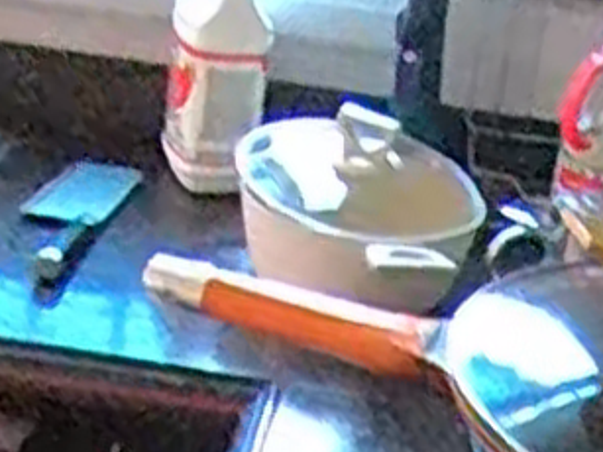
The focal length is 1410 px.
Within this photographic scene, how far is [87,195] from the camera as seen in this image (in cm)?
137.2

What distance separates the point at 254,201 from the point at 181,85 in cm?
22.6

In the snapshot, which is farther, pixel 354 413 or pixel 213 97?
pixel 213 97

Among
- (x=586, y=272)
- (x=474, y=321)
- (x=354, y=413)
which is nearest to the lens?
(x=474, y=321)

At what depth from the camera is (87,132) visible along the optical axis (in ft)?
6.54

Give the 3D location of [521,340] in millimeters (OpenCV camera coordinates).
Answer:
(135, 70, 870)

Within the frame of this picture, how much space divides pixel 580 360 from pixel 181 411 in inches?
18.82

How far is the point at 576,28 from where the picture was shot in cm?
141.3

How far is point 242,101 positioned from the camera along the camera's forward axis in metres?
1.41

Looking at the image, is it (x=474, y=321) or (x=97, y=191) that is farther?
(x=97, y=191)

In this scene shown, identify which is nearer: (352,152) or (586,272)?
(586,272)

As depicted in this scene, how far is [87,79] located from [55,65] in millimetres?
56

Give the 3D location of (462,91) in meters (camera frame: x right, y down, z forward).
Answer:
(0.164, -0.137, 1.429)

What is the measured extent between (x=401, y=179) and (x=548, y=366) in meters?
0.39

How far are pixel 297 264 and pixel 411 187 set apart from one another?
0.424 feet

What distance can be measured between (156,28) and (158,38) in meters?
0.02

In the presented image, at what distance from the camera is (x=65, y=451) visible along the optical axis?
127.5 centimetres

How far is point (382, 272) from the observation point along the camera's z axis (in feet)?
3.76

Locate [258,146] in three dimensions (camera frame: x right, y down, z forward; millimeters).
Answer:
(-40, -74, 1308)

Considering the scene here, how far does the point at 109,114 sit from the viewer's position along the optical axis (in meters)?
1.99

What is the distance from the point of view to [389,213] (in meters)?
1.26

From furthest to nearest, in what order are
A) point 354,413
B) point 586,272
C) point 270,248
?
1. point 270,248
2. point 354,413
3. point 586,272

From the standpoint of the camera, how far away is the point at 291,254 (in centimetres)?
128.7
